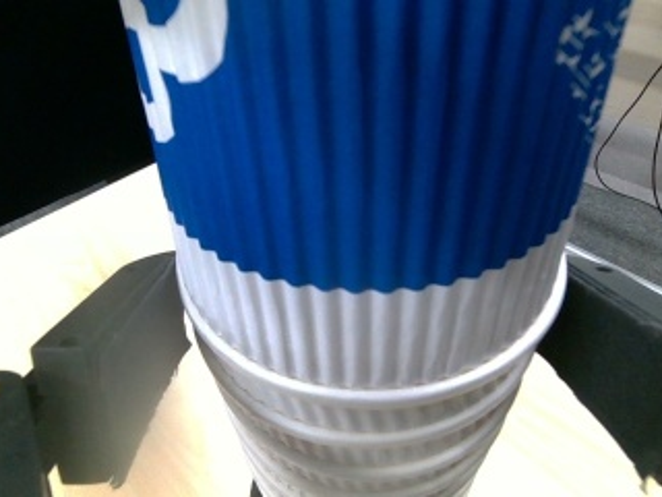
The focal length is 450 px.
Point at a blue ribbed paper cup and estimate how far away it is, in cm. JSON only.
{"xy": [373, 125], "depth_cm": 3.9}
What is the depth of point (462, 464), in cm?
8.0
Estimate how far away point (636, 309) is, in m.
0.073
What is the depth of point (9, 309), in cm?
43.7
